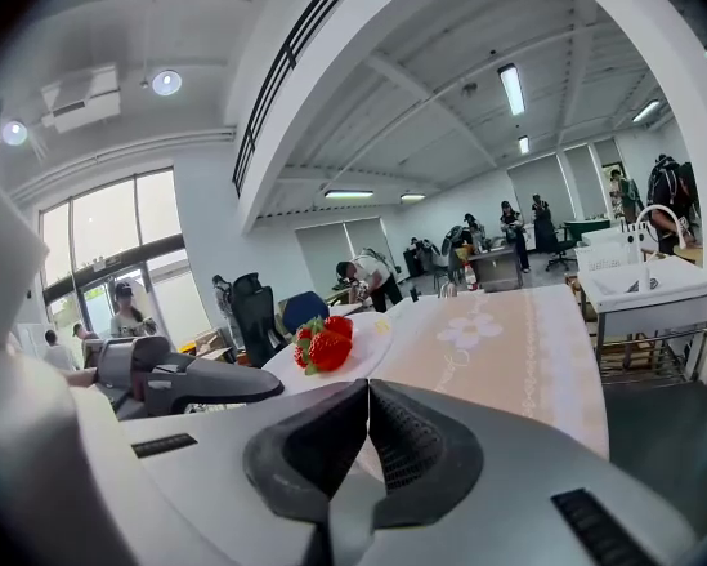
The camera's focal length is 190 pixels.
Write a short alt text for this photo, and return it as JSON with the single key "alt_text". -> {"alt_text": "A robot gripper in front of red strawberries on a table, with people working in a large white room behind."}
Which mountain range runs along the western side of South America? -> The Andes run along the western side of South America.
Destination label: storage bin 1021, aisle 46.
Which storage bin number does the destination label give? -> The label gives storage bin 1021.
How far from the camera would you say point (390,243) is? -> That's 5.71 metres.
Give me the depth of point (540,279). -> Point (540,279) sits about 2.55 metres away.
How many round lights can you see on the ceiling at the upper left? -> There are two round lights at the upper left.
I want to know how far point (235,213) is from the camera. -> It's 3.83 metres away.
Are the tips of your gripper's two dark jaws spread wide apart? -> No, the tips of the jaws are close together.
Could you estimate how far the plate at pixel (362,329) is from the camera? -> Approximately 0.19 metres.
